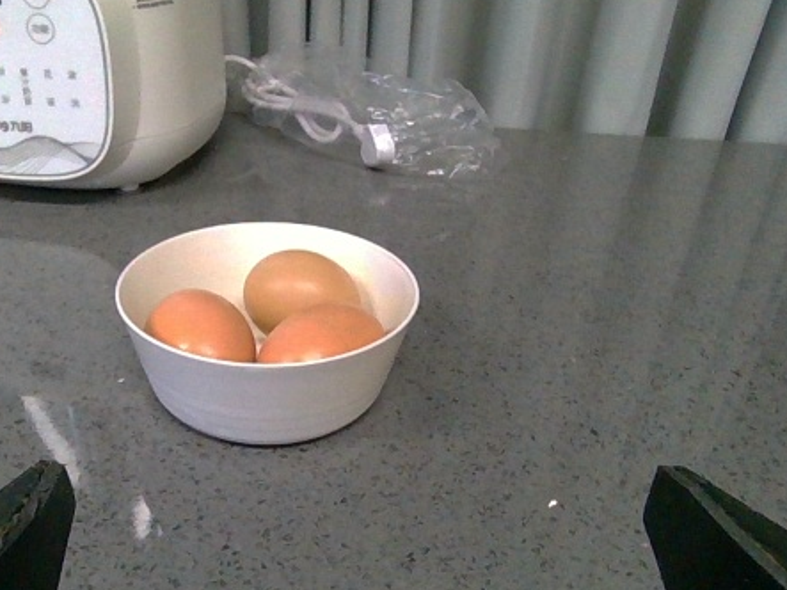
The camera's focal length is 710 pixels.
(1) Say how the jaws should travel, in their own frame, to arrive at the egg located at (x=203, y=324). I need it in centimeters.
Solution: Left 4.1 centimeters, then down 6.4 centimeters, then forward 15.5 centimeters.
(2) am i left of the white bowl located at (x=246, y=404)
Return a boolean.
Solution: False
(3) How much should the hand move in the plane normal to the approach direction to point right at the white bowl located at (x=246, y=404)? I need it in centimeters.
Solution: Left 2.4 centimeters, then down 7.8 centimeters.
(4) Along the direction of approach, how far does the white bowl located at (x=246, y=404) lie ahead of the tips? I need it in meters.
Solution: 0.124 meters.
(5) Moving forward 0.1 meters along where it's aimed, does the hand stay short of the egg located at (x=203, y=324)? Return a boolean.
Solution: True
